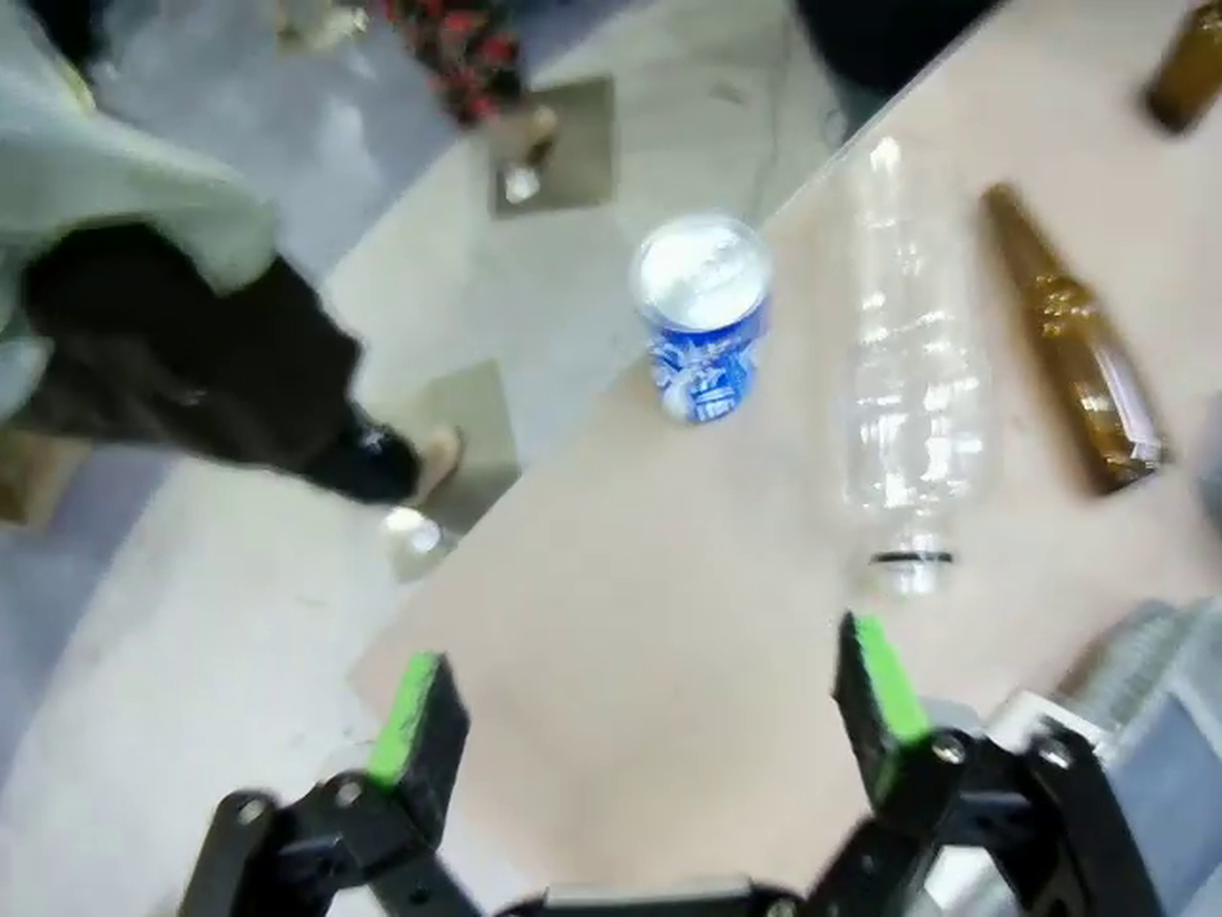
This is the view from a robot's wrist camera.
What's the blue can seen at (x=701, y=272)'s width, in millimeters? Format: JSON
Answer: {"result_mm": 48}
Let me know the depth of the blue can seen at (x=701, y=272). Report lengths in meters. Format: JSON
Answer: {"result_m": 0.268}
